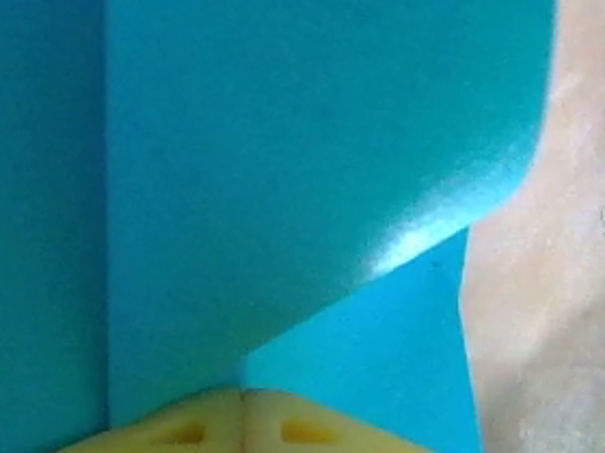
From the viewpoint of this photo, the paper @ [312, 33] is 3 inches away.
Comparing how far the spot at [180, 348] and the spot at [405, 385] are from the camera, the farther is the spot at [405, 385].
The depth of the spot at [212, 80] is 3 inches.
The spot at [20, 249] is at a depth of 3 inches.
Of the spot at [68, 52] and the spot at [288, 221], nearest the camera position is the spot at [68, 52].
